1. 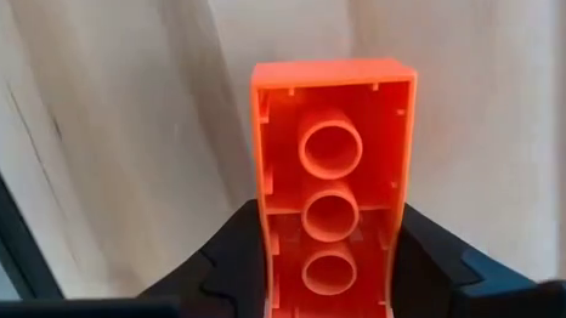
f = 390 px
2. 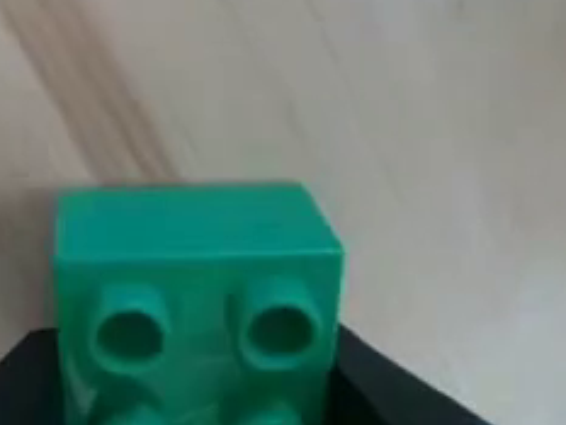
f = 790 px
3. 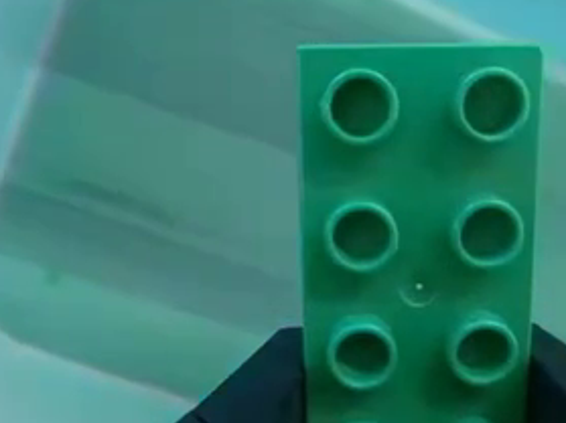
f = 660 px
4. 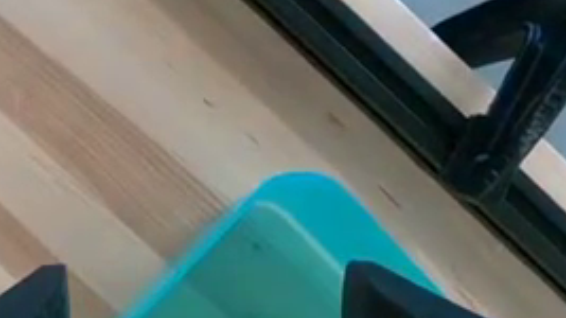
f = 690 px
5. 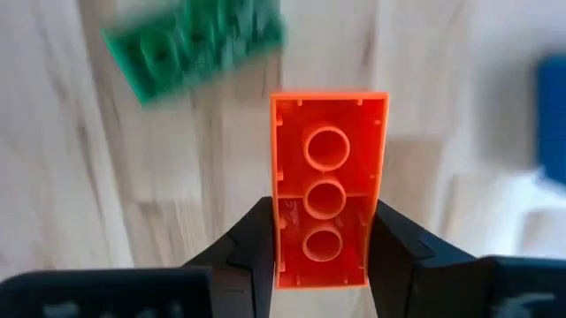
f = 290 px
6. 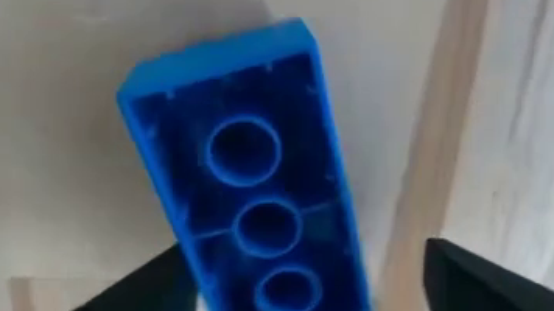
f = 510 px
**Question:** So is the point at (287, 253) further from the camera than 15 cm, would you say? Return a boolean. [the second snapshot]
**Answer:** False

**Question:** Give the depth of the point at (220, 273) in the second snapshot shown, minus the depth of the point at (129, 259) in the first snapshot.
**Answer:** -7.0 cm.

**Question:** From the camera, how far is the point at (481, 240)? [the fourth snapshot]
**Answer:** 30.1 cm.

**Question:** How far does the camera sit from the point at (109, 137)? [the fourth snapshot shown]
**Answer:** 26.3 cm.

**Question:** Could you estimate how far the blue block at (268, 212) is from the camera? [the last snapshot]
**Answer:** 9.4 cm.

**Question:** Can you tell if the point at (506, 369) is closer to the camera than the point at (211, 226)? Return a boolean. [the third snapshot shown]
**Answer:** True

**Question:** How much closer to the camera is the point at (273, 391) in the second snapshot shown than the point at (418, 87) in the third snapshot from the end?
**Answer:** 18.9 cm.

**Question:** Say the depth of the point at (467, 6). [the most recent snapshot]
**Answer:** 9.9 cm.

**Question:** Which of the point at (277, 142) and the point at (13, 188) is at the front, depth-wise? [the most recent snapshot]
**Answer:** The point at (277, 142).

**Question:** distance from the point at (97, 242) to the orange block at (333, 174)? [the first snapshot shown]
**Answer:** 11.1 cm.

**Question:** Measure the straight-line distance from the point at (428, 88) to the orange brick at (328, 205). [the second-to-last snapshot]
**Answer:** 9.3 cm.

